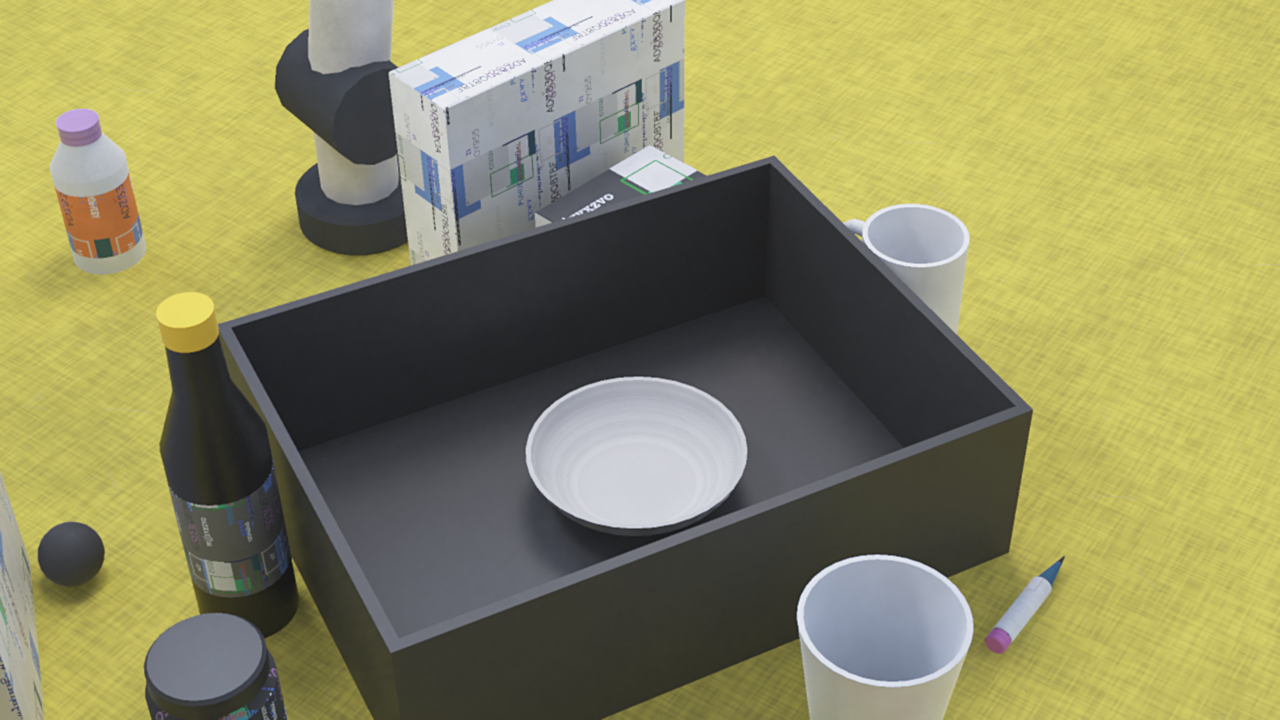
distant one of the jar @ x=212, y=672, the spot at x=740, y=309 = spot at x=740, y=309
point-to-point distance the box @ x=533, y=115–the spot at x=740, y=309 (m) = 0.20
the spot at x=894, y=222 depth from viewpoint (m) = 1.24
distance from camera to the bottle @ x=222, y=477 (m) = 1.01
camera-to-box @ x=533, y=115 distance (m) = 1.29
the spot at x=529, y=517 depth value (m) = 1.17
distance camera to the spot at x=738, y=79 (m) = 1.58
